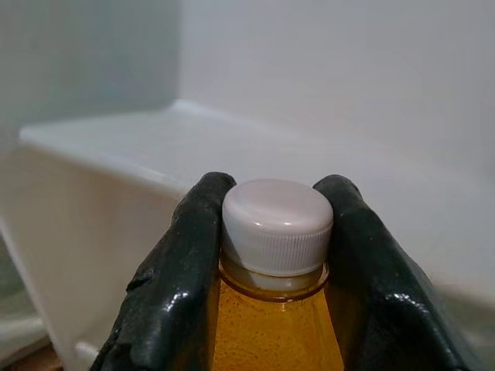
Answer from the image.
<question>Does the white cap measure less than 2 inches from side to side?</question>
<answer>Yes.</answer>
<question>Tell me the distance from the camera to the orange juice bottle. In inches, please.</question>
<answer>3.0 inches.</answer>
